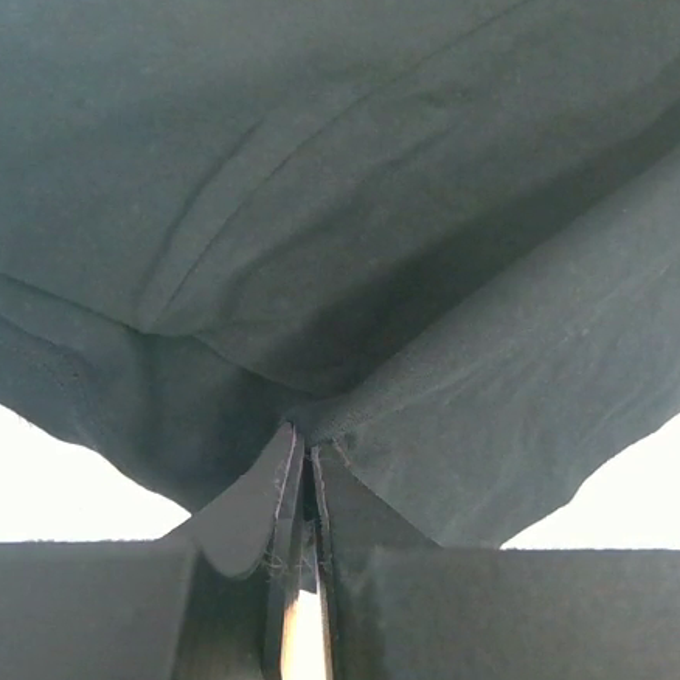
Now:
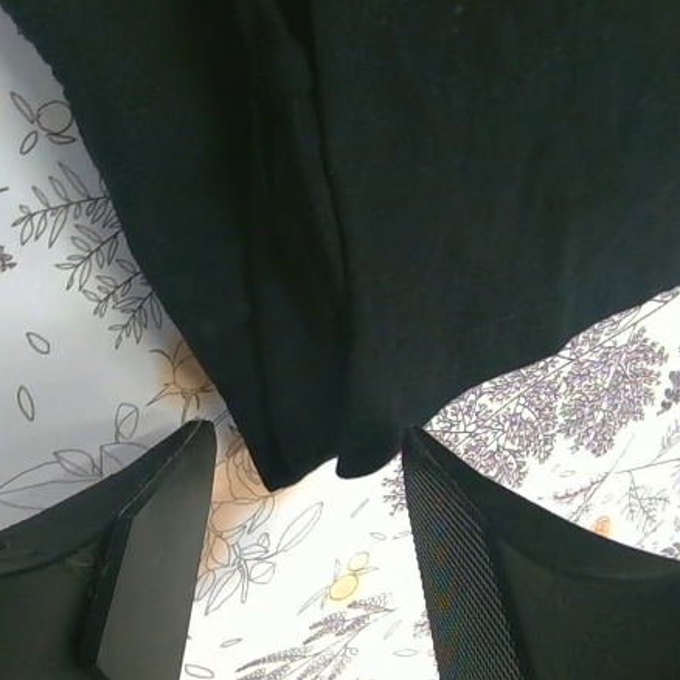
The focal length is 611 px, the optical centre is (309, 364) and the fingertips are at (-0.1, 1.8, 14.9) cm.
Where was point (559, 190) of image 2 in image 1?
[549, 423]
